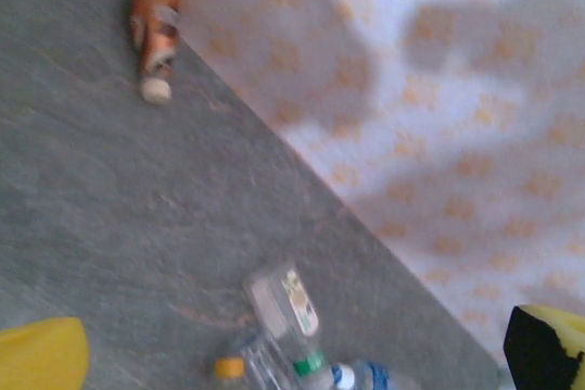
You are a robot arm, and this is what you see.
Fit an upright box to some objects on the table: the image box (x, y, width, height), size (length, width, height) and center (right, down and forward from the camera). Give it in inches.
- clear plastic container: [245, 263, 75, 97]; [4.5, 1.8, 2.4]; [-0.6, 5.7, 21.0] in

